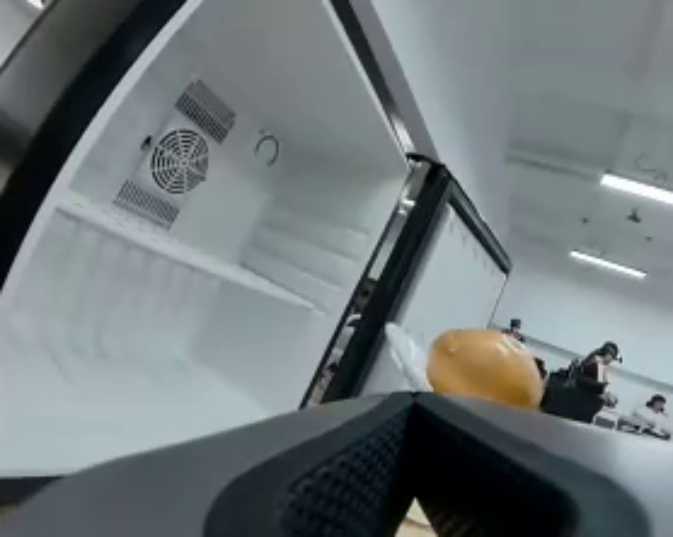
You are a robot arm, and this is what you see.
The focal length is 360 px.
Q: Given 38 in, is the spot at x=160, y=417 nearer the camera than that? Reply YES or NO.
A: YES
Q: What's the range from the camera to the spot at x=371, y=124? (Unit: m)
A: 0.411 m
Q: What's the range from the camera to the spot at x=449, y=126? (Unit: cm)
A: 250.5 cm
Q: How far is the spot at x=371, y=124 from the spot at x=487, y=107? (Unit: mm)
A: 3202 mm
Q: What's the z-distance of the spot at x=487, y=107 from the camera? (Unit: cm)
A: 298.9 cm
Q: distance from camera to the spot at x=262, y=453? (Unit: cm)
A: 8.1 cm
